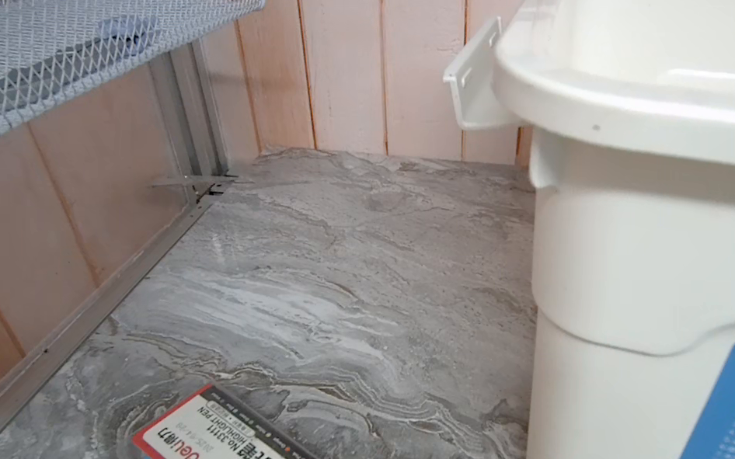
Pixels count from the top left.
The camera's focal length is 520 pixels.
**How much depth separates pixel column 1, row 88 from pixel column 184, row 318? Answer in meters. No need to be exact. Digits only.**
0.10

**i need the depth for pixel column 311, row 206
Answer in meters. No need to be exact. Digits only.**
0.43

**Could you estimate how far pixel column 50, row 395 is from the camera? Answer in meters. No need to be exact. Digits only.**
0.29

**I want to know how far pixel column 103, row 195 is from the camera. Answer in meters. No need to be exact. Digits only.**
0.44

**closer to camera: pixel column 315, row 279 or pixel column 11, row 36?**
pixel column 11, row 36

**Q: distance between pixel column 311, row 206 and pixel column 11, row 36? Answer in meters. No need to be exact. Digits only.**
0.22

